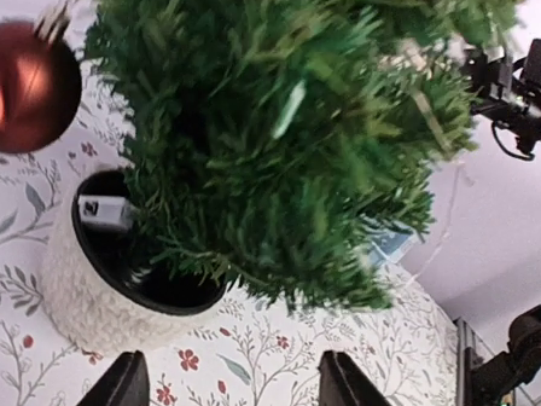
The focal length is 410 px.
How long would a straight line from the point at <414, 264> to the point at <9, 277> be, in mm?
approx. 714 mm
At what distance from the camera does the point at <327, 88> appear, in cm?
approx. 10.1 cm
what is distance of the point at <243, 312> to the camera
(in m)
approx. 0.332 m
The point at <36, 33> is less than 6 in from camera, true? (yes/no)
yes
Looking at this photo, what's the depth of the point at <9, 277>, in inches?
approx. 7.9 in
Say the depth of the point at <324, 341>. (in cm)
approx. 38.1 cm
